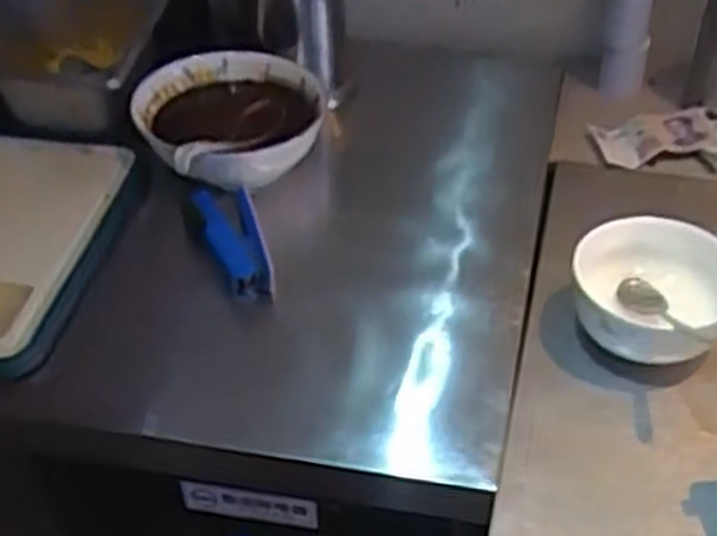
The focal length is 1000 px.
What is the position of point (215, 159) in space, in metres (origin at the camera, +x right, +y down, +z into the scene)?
(-0.125, -0.093, 0.903)

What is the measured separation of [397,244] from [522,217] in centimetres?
13.9

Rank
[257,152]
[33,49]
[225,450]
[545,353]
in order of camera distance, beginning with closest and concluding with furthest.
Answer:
[225,450]
[545,353]
[257,152]
[33,49]

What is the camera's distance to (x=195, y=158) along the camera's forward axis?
893mm

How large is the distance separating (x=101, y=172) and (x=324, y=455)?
0.376 m

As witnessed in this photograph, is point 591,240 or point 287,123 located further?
point 287,123

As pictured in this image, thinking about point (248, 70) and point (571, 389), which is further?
point (248, 70)

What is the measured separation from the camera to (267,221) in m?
0.900

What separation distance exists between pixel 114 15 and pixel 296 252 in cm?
33.2

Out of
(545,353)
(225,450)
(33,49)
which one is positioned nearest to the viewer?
(225,450)

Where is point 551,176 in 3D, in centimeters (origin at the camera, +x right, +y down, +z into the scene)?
(19.1, -8.8, 99.2)

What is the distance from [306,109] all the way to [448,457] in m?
0.391

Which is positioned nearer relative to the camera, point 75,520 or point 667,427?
point 667,427

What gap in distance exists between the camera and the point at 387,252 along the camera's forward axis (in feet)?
2.830

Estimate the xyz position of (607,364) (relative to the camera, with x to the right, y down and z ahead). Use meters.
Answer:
(0.197, 0.076, 0.774)

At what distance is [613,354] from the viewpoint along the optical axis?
76.5cm

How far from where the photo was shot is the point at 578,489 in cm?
70.4

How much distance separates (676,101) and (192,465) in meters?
0.641

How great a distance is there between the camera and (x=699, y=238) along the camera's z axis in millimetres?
801

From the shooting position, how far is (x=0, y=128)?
963 millimetres

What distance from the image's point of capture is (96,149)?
3.088 feet

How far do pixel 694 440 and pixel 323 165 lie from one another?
1.374ft

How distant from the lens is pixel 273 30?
989 millimetres
